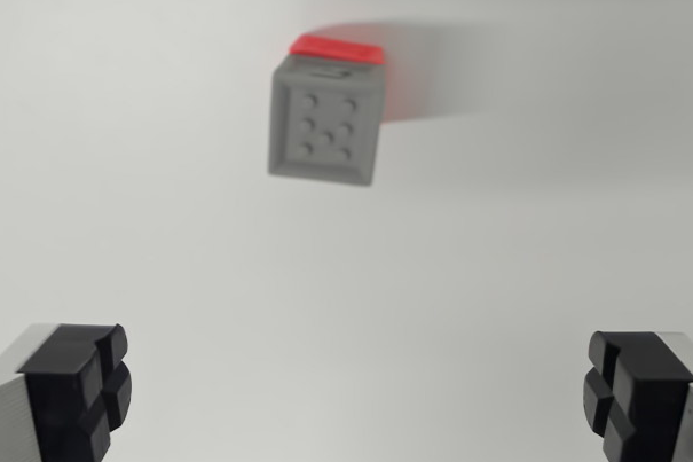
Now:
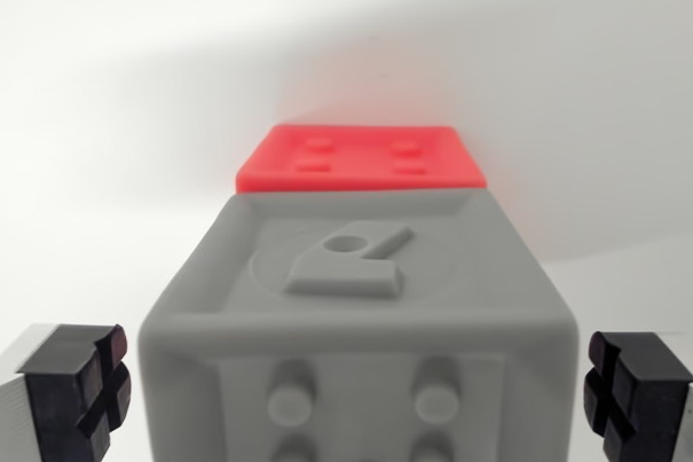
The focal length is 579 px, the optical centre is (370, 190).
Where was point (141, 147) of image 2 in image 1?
[238, 36]
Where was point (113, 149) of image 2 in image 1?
[225, 35]
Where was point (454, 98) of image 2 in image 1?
[383, 33]
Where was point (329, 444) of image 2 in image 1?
[317, 117]
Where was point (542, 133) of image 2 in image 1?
[420, 56]
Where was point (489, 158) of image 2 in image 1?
[396, 64]
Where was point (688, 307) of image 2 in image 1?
[480, 149]
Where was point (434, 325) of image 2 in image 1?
[349, 84]
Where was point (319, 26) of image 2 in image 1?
out of view
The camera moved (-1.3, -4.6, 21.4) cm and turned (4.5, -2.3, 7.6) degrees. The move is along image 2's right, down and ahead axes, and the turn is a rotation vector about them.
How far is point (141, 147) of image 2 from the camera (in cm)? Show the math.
Same point in image 1: (238, 36)
Lens distortion: small
Corrected for the turn = (238, 36) rotated by (-4.5, 2.3, -7.6) degrees = (248, 101)
Parallax in x = 248 - 141 = 107 px
Pixels from centre = 248 - 370 = -122 px
Depth = (focal length * move right - pixels from centre * move ahead) / parallax = (579 * (-1.3) - (-122) * 21.4) / 107 = (-752.7 - (-2610.8)) / 107 = 1858.1 / 107 = 17.4 cm
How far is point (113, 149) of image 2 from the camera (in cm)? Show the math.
Same point in image 1: (225, 35)
Lens distortion: small
Corrected for the turn = (225, 35) rotated by (-4.5, 2.3, -7.6) degrees = (236, 102)
Parallax in x = 236 - 113 = 123 px
Pixels from centre = 236 - 370 = -134 px
Depth = (focal length * move right - pixels from centre * move ahead) / parallax = (579 * (-1.3) - (-134) * 21.4) / 123 = (-752.7 - (-2867.6)) / 123 = 2114.9 / 123 = 17.2 cm
